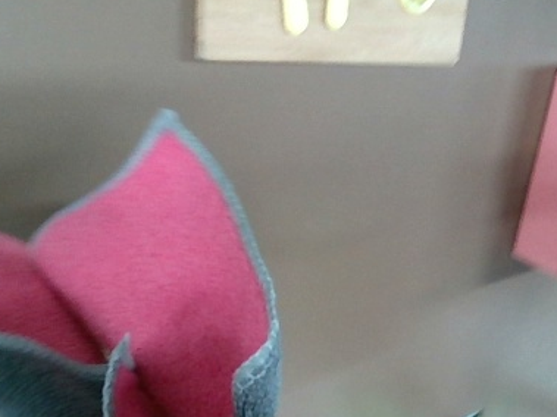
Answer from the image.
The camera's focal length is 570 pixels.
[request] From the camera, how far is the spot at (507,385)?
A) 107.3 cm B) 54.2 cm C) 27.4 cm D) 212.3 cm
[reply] A) 107.3 cm
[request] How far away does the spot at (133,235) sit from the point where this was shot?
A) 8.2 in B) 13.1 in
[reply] A) 8.2 in
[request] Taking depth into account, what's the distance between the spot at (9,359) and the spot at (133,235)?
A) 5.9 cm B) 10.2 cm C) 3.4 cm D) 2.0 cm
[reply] A) 5.9 cm
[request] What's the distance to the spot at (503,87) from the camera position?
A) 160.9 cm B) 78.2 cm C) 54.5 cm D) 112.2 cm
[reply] B) 78.2 cm
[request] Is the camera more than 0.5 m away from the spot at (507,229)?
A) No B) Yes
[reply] B) Yes
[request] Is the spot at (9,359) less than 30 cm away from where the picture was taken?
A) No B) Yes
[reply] B) Yes
